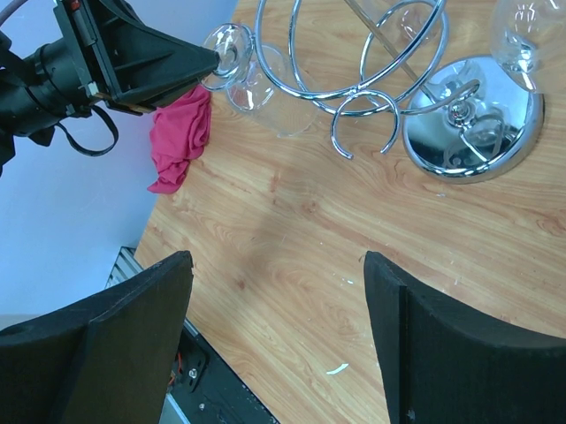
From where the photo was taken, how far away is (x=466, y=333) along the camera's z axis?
0.224 ft

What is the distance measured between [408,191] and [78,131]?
2.084 ft

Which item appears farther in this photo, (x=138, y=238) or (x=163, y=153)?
(x=138, y=238)

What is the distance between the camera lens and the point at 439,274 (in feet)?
1.333

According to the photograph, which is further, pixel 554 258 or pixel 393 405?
pixel 554 258

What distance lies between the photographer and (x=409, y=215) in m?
0.443

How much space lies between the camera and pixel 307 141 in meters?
0.577

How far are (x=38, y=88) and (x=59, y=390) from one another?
0.333 m

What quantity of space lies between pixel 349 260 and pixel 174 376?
0.381 metres

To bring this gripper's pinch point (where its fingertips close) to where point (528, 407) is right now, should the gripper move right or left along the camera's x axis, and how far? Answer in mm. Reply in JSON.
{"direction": "right", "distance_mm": 35}

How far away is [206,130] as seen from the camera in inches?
29.81

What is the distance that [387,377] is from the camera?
0.363 feet

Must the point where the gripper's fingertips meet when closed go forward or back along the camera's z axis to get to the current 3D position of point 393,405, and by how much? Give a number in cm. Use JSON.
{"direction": "back", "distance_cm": 4.4}

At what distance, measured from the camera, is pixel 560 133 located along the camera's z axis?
359 mm

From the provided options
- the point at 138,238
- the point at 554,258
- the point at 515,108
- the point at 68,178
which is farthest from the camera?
the point at 138,238

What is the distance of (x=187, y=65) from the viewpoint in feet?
1.011

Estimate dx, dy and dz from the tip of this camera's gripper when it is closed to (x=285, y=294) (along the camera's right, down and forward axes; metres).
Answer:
(0.006, 0.098, 0.391)

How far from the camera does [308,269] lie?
1.719 ft

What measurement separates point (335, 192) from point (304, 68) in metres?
0.231

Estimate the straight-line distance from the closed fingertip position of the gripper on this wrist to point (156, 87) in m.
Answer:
0.220

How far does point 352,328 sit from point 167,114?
1.812ft

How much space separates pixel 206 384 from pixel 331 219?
333 millimetres

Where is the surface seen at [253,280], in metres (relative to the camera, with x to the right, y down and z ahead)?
(-0.045, 0.106, 0.589)

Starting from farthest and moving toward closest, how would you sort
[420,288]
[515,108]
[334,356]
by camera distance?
[334,356]
[515,108]
[420,288]

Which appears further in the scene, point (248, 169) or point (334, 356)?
point (248, 169)

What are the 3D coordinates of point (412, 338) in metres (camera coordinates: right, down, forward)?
(0.030, 0.029, 0.087)

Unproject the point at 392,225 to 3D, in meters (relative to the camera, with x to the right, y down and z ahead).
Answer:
(0.132, 0.016, 0.455)
